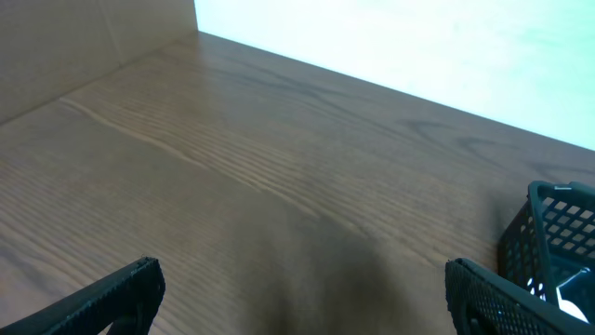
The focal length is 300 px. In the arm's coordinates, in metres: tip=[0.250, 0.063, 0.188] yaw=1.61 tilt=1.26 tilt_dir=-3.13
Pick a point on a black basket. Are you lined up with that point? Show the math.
Black basket: at (546, 246)
Spot straight below the gripper: below the picture
Error right in the picture ≈ 0.230 m
Error up in the picture ≈ 0.097 m
Picture right, in the arm's axes = (cos(yaw), sin(yaw)) = (cos(1.61), sin(1.61)) = (-0.039, 0.999)
Picture up, in the arm's axes = (-sin(yaw), cos(yaw)) = (-0.999, -0.039)
Move = error right × picture right + error up × picture up = 0.230 × (-0.039, 0.999) + 0.097 × (-0.999, -0.039) = (-0.106, 0.226) m
Goal = tip + move = (0.250, 0.063) + (-0.106, 0.226) = (0.144, 0.289) m
Distance to move = √((-0.106)² + 0.226²) = 0.250 m
Lined up (within 0.02 m)? 0.250 ≥ 0.02, so no
